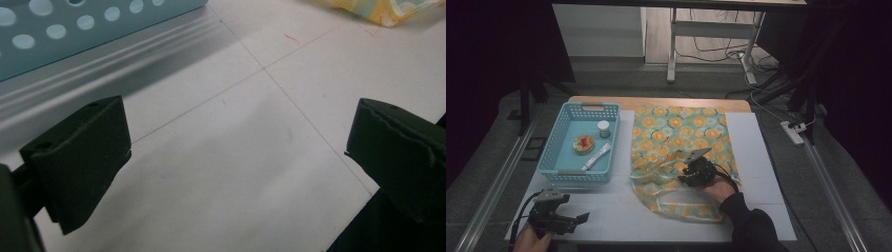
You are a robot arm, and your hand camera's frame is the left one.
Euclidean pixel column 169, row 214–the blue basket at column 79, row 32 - 107 mm.
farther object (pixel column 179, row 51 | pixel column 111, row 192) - Pixel column 179, row 51.
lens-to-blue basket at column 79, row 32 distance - 121 mm.
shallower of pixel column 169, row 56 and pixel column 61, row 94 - Pixel column 61, row 94.
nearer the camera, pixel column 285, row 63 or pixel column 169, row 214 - Pixel column 169, row 214.
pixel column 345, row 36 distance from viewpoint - 193 mm.
